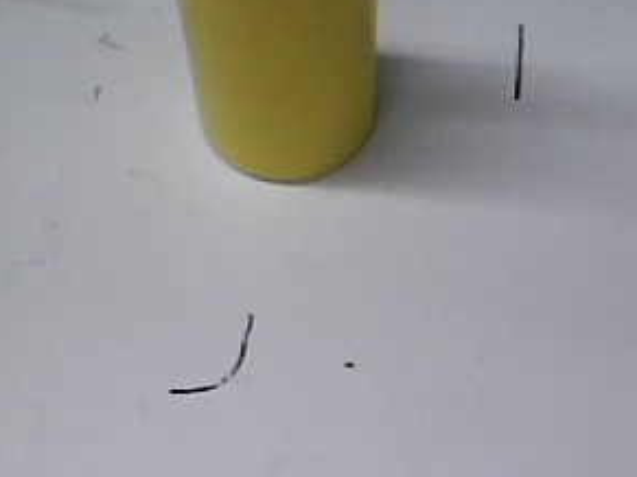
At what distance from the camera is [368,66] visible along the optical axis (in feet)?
1.197

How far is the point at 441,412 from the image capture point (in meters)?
0.337

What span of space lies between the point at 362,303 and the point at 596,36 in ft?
0.504

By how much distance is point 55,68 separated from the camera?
16.30 inches

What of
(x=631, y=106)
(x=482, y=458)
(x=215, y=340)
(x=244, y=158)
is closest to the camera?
(x=482, y=458)

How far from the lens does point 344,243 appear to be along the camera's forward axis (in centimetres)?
37.2

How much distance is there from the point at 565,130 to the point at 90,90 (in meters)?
0.176

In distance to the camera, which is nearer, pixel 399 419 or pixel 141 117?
pixel 399 419

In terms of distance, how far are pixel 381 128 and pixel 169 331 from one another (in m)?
0.111

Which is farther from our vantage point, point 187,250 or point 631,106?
point 631,106

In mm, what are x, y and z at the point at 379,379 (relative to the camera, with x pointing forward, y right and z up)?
(344, 20, -45)

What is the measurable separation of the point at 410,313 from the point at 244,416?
0.065 m

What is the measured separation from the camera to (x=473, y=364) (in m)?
0.346

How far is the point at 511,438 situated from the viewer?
33.1 cm

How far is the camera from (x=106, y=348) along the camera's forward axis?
1.150 ft

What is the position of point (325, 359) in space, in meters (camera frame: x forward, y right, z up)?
(0.348, 0.002, -0.039)

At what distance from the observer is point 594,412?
0.335m

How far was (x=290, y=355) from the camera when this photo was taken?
1.145ft

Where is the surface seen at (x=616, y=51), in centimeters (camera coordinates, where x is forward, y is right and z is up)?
(41.9, 11.7, 7.4)

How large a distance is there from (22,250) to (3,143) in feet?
0.152

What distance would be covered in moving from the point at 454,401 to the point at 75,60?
0.195 m

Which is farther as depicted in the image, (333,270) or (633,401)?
(333,270)

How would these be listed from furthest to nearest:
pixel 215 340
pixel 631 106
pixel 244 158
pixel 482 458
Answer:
1. pixel 631 106
2. pixel 244 158
3. pixel 215 340
4. pixel 482 458
